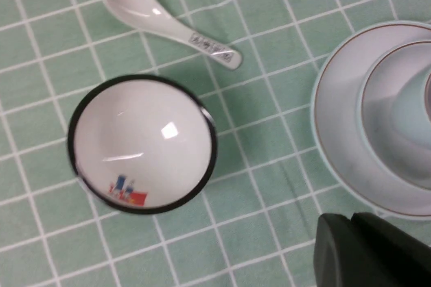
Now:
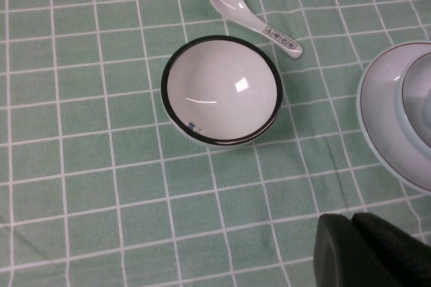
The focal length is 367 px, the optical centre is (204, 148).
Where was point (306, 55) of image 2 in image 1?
[247, 62]
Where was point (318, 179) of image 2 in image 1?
[276, 212]
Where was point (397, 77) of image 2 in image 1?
[360, 75]
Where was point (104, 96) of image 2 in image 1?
[15, 154]
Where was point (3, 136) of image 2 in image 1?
out of view
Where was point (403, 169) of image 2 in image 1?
[368, 192]
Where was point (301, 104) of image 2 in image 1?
[248, 125]
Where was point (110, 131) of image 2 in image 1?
[30, 194]
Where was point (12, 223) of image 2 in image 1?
out of view
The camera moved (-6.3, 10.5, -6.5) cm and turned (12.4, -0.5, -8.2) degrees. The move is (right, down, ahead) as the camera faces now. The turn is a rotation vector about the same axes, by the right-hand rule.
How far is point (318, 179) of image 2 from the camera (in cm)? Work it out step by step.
In image 1: (276, 212)
Lens distortion: small
Corrected for the turn = (276, 212) rotated by (-12.4, 0.5, 8.2) degrees = (268, 309)
Disparity in y = 309 − 179 = 130 px
Pixels from centre = 309 − 148 = 161 px
Depth = (focal length × move down − pixels from centre × move ahead) ÷ disparity = (367 × 10.5 − 161 × (-6.5)) ÷ 130 = (3853.5 − (-1046.5)) ÷ 130 = 4900 ÷ 130 = 37.7 cm
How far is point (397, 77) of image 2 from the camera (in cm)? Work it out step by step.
In image 1: (360, 75)
Lens distortion: small
Corrected for the turn = (360, 75) rotated by (-12.4, 0.5, 8.2) degrees = (365, 178)
Disparity in y = 178 − 77 = 101 px
Pixels from centre = 178 − 148 = 30 px
Depth = (focal length × move down − pixels from centre × move ahead) ÷ disparity = (367 × 10.5 − 30 × (-6.5)) ÷ 101 = (3853.5 − (-195)) ÷ 101 = 4048.5 ÷ 101 = 40.1 cm
